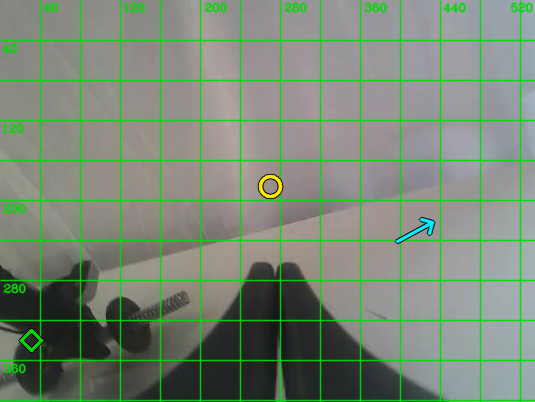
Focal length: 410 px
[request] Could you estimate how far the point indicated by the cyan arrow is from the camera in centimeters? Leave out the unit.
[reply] 64.1
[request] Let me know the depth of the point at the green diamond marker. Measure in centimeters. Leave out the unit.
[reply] 59.4
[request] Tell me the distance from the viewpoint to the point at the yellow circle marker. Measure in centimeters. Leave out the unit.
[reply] 83.1
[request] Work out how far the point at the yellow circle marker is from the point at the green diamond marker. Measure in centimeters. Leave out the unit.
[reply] 47.2
